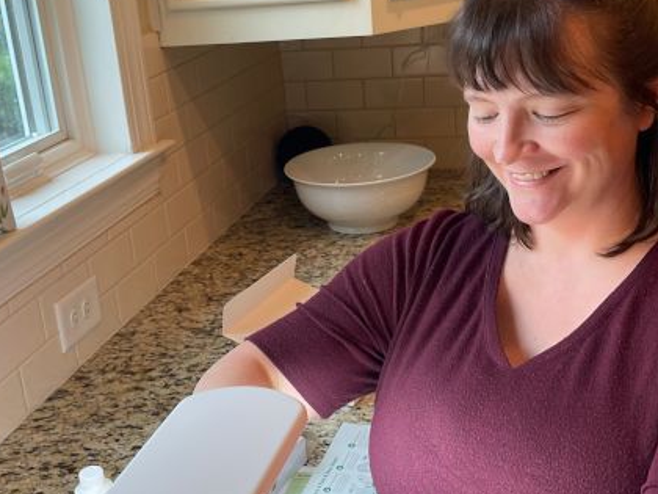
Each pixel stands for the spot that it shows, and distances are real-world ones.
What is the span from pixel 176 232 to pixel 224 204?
268 mm

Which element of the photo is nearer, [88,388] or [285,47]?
[88,388]

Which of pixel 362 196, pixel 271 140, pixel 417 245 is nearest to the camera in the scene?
pixel 417 245

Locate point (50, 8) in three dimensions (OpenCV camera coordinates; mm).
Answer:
(-499, -427, 1666)

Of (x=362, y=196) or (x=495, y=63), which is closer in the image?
(x=495, y=63)

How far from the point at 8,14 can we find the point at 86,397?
2.25 feet

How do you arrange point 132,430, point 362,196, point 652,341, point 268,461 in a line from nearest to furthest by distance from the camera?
1. point 268,461
2. point 652,341
3. point 132,430
4. point 362,196

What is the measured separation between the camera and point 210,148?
2121 millimetres

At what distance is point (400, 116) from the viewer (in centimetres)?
253

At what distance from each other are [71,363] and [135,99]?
1.71 feet

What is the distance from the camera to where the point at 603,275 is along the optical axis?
0.93 meters

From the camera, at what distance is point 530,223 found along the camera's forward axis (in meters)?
0.95

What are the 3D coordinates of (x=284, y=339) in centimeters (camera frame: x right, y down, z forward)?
(-5, 11, 108)

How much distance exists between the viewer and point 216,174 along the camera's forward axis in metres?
2.16

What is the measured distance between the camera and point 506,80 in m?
0.87

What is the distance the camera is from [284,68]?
8.34 ft

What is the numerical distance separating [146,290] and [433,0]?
827mm

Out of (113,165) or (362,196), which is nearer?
(113,165)

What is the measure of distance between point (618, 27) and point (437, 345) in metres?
0.36

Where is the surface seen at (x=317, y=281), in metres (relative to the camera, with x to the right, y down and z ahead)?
(-0.02, 0.07, 1.91)

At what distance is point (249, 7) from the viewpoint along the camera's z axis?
184 centimetres

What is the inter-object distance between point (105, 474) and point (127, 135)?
2.39 ft

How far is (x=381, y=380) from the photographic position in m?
1.05
